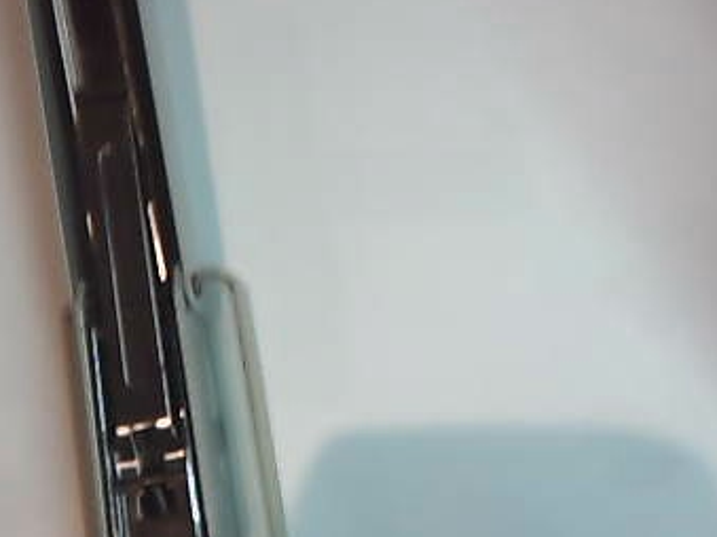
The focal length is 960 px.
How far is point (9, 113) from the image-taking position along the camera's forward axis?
0.718 feet

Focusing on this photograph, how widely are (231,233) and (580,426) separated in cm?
8.3

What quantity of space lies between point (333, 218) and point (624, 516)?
0.282ft

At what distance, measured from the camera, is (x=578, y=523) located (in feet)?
0.606

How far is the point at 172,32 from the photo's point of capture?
0.224 m

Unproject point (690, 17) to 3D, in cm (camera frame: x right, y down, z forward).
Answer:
(7.4, -5.6, 22.2)

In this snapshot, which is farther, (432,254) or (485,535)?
(432,254)

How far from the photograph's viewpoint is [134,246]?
176mm

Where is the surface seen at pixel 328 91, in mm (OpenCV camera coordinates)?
(-7, -39, 218)

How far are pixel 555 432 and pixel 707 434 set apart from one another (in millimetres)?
30

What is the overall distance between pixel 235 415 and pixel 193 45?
0.086 metres

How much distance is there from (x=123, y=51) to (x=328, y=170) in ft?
0.160

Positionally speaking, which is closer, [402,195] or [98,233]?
[98,233]

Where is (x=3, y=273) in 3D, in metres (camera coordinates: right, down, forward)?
(-0.075, 0.001, 0.206)

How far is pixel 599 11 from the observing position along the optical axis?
223 mm

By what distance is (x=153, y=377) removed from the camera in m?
0.167

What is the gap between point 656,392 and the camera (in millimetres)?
193

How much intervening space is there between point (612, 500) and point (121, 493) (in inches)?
3.70

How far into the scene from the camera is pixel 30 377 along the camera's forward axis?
0.198 meters

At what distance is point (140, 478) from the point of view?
16.1 centimetres
